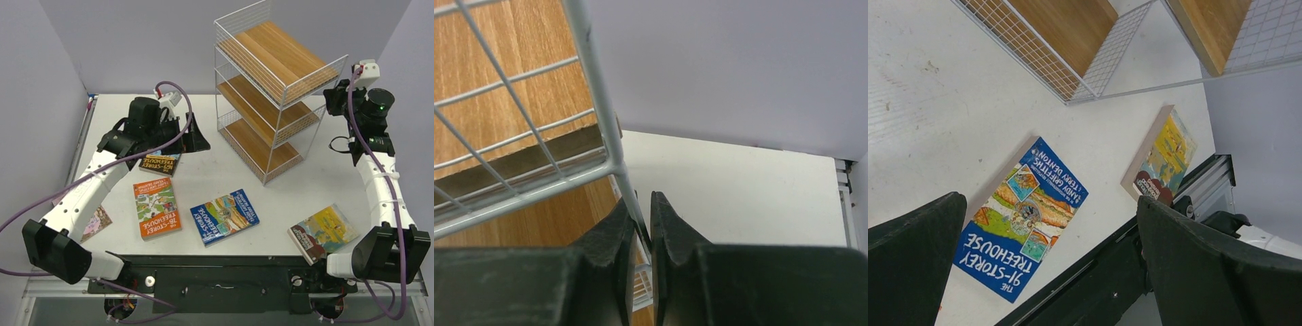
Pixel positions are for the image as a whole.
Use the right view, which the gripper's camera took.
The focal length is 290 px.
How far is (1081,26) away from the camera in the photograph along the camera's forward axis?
1.527 ft

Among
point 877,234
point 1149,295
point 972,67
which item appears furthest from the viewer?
point 1149,295

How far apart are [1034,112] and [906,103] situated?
0.171 m

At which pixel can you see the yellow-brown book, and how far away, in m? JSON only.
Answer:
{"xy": [1163, 159], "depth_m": 0.590}

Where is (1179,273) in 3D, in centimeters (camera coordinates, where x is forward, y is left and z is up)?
(9.8, -3.1, -3.6)

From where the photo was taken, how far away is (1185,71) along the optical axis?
0.671 meters

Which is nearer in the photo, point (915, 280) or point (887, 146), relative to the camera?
point (915, 280)

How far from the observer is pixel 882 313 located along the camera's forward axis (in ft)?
0.253

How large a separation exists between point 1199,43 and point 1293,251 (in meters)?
0.414

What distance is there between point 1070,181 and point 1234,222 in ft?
1.039

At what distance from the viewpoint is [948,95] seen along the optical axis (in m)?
0.350

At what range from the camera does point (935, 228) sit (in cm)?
11.0

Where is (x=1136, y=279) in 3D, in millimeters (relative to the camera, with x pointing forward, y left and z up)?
(589, -102, -231)

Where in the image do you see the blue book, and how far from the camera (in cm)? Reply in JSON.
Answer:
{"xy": [998, 258], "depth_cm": 37.4}

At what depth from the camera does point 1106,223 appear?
53.4 centimetres

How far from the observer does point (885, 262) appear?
3.08 inches

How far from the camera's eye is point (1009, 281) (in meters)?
0.386

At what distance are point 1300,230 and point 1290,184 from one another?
0.127m
